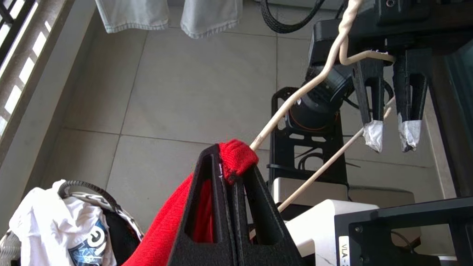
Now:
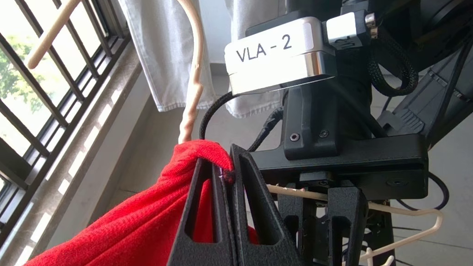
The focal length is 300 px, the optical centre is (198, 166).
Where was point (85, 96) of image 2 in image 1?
[13, 17]
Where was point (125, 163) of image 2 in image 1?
[68, 99]
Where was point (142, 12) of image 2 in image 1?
out of view
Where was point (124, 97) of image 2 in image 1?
[61, 21]
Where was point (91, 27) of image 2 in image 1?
out of view
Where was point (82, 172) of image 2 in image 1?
[22, 105]
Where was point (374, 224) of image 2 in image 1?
[327, 133]
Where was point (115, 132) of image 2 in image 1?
[55, 63]
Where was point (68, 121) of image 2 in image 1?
out of view
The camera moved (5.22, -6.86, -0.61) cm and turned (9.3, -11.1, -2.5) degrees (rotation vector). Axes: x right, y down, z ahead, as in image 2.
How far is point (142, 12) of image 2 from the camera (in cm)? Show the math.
In image 1: out of view, so can't triangulate
Depth ≈ 73.0 cm
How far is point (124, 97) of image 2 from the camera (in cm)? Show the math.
In image 1: (61, 21)
Lens distortion: small
With the camera's turn undone = (61, 21) rotated by (-9.3, 11.1, 2.5) degrees = (137, 80)
Disparity in y = 80 - 97 = -17 px
Pixels from centre = 80 - 166 = -86 px
Depth = (focal length × move down - pixels from centre × move ahead) / disparity = (300 × (-6.86) - (-86) × (-0.61)) / (-17) = (-2058 - 52.46) / (-17) = -2110.46 / (-17) = 124.1 cm
